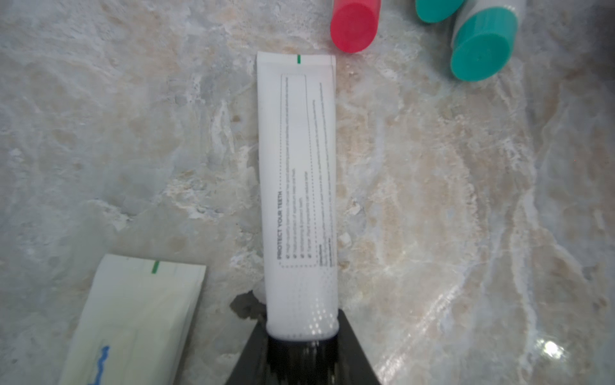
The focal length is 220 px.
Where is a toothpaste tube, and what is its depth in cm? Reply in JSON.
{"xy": [297, 186], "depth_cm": 10.0}
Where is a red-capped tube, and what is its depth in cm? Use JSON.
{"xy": [354, 25], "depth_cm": 12.0}
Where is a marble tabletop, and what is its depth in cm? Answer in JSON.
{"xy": [133, 133], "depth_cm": 12.1}
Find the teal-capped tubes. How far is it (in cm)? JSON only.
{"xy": [481, 47], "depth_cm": 11.6}
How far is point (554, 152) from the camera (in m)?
0.127
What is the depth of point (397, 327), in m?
0.104
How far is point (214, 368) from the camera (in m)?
0.097
